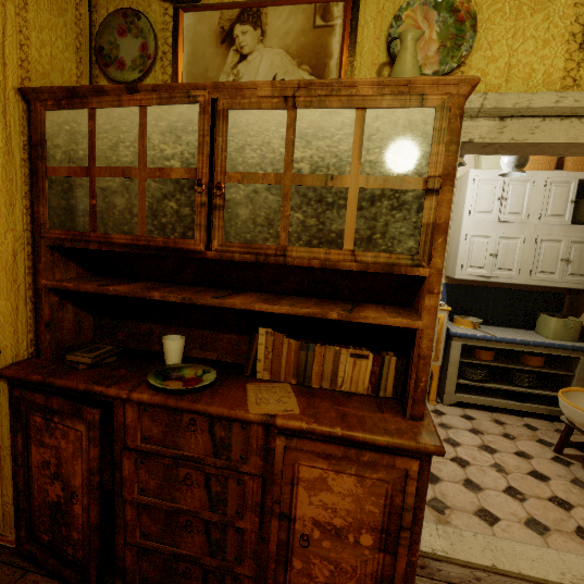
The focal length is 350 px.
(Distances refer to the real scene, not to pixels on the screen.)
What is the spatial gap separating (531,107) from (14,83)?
88.2 inches

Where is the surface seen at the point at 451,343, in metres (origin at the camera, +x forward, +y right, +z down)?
(3.67, 1.66, 0.53)

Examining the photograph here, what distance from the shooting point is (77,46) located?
1.80m

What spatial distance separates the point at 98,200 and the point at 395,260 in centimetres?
127

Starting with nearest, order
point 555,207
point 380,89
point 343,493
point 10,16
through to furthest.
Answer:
point 380,89 < point 343,493 < point 10,16 < point 555,207

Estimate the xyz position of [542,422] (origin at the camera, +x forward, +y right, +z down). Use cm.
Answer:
(355, 251, 131)

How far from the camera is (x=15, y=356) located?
1.63 meters

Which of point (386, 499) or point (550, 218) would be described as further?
point (550, 218)

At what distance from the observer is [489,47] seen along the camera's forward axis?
1.57 m

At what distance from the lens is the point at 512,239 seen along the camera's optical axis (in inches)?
141

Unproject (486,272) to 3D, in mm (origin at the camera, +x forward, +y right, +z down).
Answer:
(3632, 2005, -202)

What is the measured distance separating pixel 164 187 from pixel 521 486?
3.04 m

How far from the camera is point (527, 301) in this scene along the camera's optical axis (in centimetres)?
405

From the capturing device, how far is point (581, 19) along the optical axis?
1.49 m

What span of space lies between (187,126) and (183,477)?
142 cm

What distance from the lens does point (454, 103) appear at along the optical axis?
121 centimetres

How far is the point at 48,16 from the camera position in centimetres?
163

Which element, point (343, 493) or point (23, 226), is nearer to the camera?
point (343, 493)

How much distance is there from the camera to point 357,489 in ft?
4.30

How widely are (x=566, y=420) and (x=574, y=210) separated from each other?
6.84 ft

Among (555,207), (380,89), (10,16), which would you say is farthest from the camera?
(555,207)

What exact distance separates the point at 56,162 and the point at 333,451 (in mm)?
1698

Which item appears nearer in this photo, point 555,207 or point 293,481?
point 293,481
